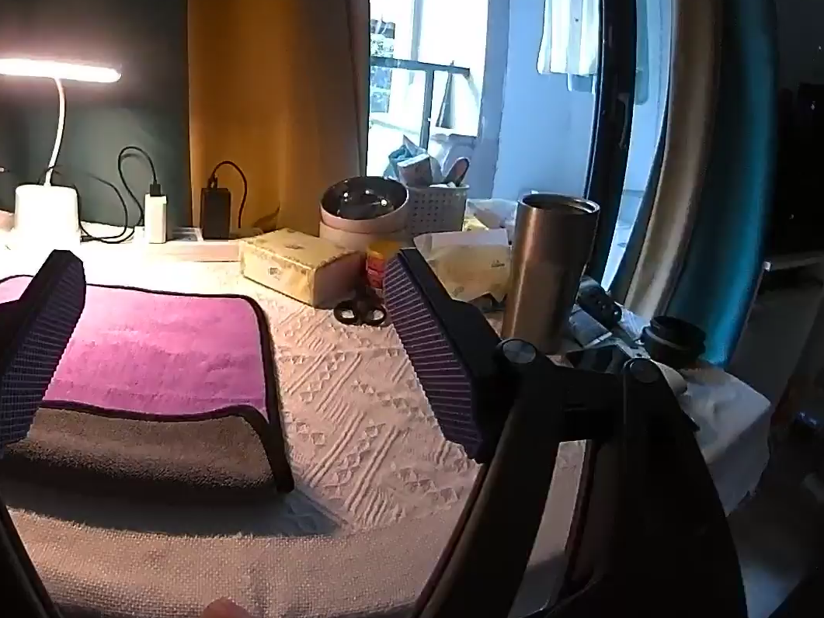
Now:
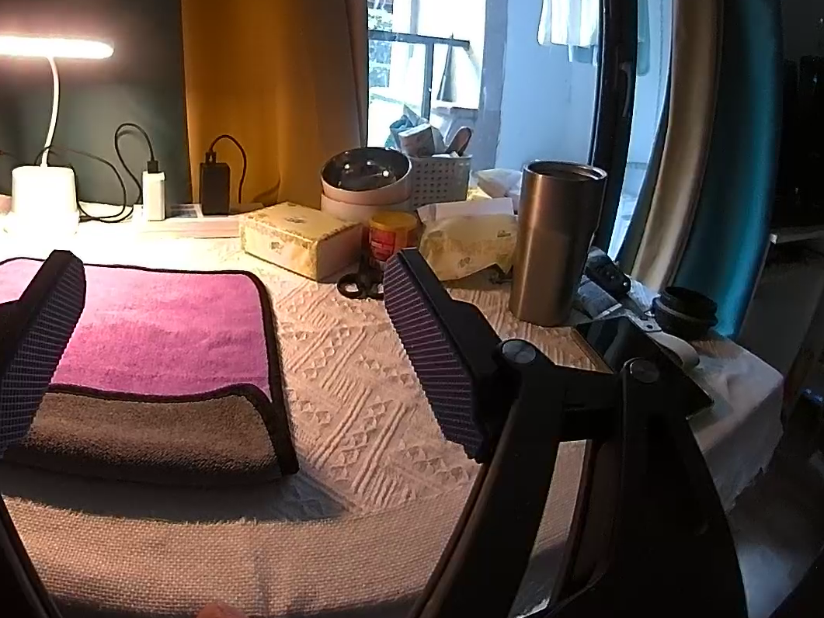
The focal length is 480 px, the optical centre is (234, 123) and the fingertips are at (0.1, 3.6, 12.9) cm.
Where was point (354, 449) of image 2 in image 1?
[347, 469]
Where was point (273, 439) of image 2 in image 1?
[270, 459]
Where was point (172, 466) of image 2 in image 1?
[172, 482]
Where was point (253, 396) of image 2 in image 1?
[251, 417]
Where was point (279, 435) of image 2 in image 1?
[276, 454]
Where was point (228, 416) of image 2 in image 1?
[227, 435]
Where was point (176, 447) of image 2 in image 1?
[177, 464]
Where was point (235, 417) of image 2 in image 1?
[234, 437]
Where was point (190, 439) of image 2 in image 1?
[190, 456]
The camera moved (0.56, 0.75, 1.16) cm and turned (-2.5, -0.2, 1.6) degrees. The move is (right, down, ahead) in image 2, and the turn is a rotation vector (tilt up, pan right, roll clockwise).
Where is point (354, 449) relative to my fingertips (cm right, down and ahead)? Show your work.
In image 1: (347, 469)
Lens distortion: too large to triangulate
Depth by eye ≈ 25.2 cm
Right of the camera ≈ 7.8 cm
Down from the camera ≈ 21.2 cm
From the fingertips = (right, down, depth) − fingertips = (7.8, 21.2, 25.2) − (0.1, 3.6, 12.9) = (7.7, 17.6, 12.3) cm
Is that point where the fingertips would close? no
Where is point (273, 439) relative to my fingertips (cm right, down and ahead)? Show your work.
In image 1: (270, 459)
Lens distortion: too large to triangulate
Depth by eye ≈ 23.8 cm
Right of the camera ≈ 2.3 cm
Down from the camera ≈ 18.7 cm
From the fingertips = (right, down, depth) − fingertips = (2.3, 18.7, 23.8) − (0.1, 3.6, 12.9) = (2.2, 15.1, 10.9) cm
Is that point where the fingertips would close? no
